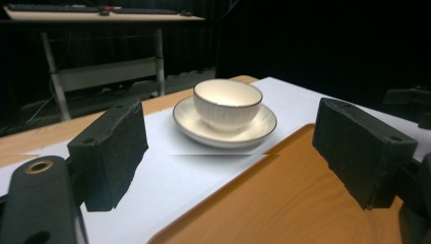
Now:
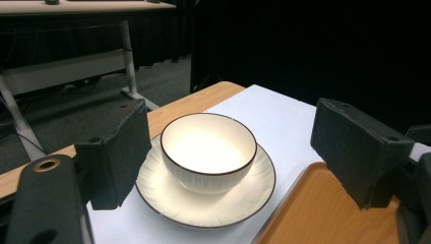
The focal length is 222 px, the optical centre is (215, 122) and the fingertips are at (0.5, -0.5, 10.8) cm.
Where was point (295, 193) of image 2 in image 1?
[291, 138]
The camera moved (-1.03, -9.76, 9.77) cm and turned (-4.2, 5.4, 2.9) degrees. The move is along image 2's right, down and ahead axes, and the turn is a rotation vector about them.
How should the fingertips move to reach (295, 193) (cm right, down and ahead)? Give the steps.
Same point in image 1: (291, 138)
Lens distortion: small
Without the rotation = (291, 138) rotated by (4.2, -5.4, -2.9) degrees = (268, 118)
Disparity in y = 118 - 193 = -75 px
Pixels from centre = 118 - 122 = -4 px
Depth = (focal length * move down - pixels from centre * move ahead) / disparity = (222 * (-9.76) - (-4) * 9.77) / (-75) = (-2166.72 - (-39.08)) / (-75) = -2127.64 / (-75) = 28.4 cm
Right of the camera = (x - centre x) * depth / focal length = (295 - 215) * 28.4 / 222 = 10.2 cm
Down from the camera = (y - centre y) * depth / focal length = (193 - 122) * 28.4 / 222 = 9.1 cm
From the fingertips = (right, down, depth) - fingertips = (10.2, 9.1, 28.4) - (0.5, -0.5, 10.8) = (9.7, 9.6, 17.6) cm
If I closed now, would that point be between the fingertips? no
